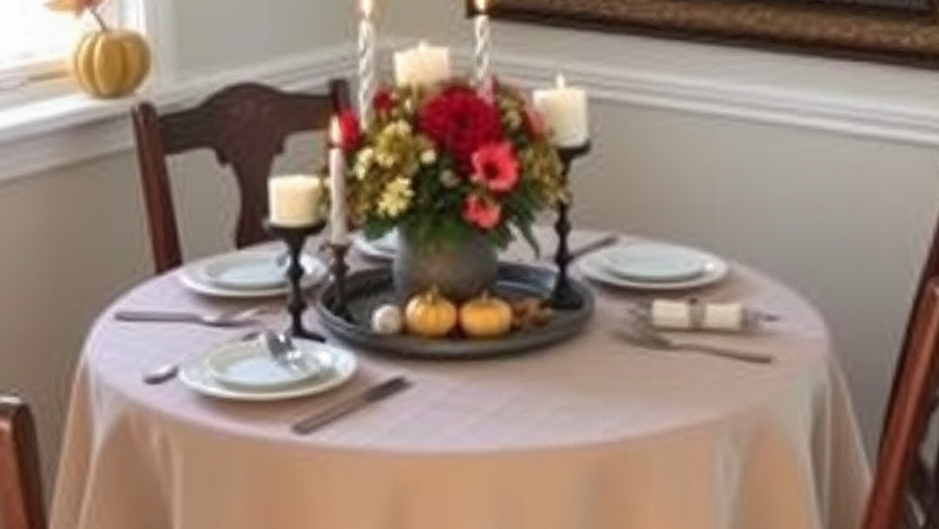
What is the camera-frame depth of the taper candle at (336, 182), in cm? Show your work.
Edges: (333, 117), (340, 248)
Real span parallel to the image plane ≈ 17.7 cm
Span in the image = √((340 − 333)² + (248 − 117)²) = 131 px
Focal length ≈ 1760 px
Depth = focal length × real span ÷ span in the image = 1760 × 17.7 ÷ 131 = 237.8 cm
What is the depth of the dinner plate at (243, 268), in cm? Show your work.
Edges: (185, 288), (322, 259)
Real span parallel to the image plane ≈ 21.5 cm
Span in the image = √((322 − 185)² + (288 − 259)²) = 140 px
Depth = focal length × real span ÷ span in the image = 1760 × 21.5 ÷ 140 = 270.3 cm
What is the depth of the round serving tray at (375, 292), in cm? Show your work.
Edges: (313, 314), (595, 307)
Real span parallel to the image plane ≈ 39.7 cm
Span in the image = √((595 − 313)² + (314 − 307)²) = 282 px
Depth = focal length × real span ÷ span in the image = 1760 × 39.7 ÷ 282 = 247.8 cm
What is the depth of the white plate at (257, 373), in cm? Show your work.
Edges: (180, 368), (357, 368)
Real span parallel to the image plane ≈ 22.8 cm
Span in the image = 357 − 180 = 177 px
Depth = focal length × real span ÷ span in the image = 1760 × 22.8 ÷ 177 = 226.7 cm
